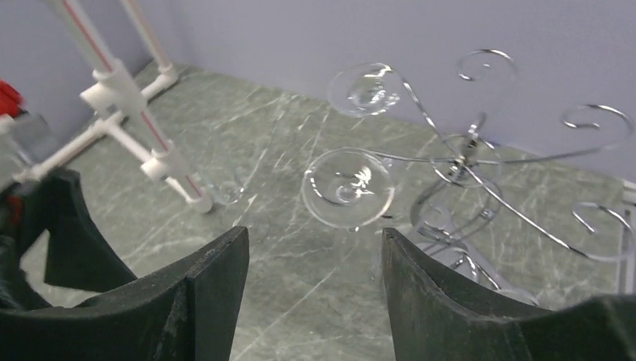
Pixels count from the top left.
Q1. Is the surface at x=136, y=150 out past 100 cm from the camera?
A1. Nope.

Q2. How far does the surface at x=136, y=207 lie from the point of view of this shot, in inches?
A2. 28.6 in or so.

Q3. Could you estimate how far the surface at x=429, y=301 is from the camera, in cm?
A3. Estimated at 7.6 cm.

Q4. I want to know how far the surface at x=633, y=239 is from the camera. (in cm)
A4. Close to 56.3 cm.

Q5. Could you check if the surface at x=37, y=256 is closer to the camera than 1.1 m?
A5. Yep.

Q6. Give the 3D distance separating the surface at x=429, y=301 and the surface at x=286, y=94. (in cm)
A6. Close to 81.8 cm.

